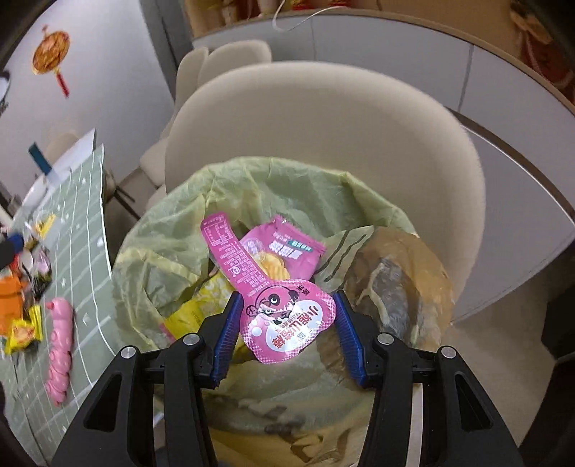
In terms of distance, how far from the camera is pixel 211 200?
0.627 feet

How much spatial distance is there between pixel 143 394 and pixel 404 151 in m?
0.20

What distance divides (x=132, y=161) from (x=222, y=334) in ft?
7.47

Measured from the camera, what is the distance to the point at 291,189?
20.1 centimetres

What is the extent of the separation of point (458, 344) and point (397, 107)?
1047mm

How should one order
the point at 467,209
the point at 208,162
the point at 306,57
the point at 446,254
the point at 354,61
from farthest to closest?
the point at 306,57 → the point at 354,61 → the point at 208,162 → the point at 446,254 → the point at 467,209

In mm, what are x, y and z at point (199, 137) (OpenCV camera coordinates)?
(-96, -114, 210)

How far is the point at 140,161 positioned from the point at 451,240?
1.40 meters

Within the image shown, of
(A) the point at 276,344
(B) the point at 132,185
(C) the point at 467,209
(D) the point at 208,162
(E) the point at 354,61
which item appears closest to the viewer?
(A) the point at 276,344

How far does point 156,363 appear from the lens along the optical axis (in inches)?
2.42

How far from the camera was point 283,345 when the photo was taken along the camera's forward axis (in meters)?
0.10

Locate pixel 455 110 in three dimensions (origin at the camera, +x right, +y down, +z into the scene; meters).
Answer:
(0.365, -0.288, 0.316)

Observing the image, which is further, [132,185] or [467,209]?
[132,185]

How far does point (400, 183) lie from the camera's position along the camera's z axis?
155 mm

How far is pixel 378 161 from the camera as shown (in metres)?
0.16

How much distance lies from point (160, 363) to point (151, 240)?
0.11m

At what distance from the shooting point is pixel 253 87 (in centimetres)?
17.2

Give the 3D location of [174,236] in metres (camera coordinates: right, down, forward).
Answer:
(-0.093, -0.004, 0.167)

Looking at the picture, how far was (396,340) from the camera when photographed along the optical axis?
0.07 metres

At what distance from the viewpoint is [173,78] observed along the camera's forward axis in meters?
1.21

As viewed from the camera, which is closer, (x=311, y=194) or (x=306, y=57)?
(x=311, y=194)

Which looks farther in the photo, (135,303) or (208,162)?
(208,162)

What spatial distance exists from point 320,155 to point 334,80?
0.230 ft
